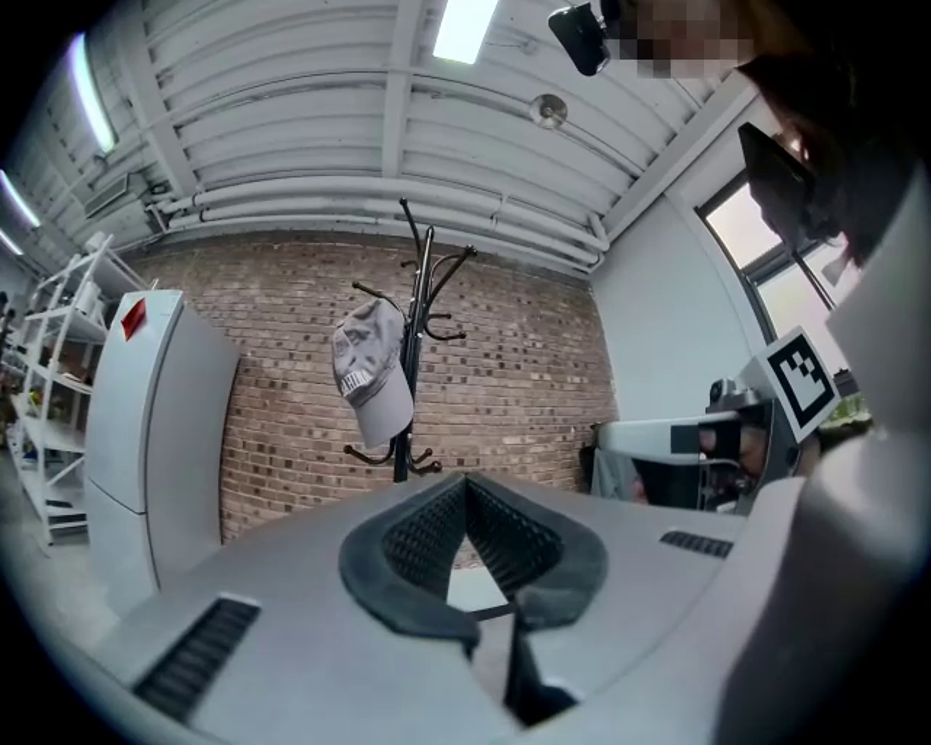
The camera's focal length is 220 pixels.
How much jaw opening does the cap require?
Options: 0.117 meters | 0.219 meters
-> 0.117 meters
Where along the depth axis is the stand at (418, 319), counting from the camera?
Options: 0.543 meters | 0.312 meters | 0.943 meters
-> 0.543 meters
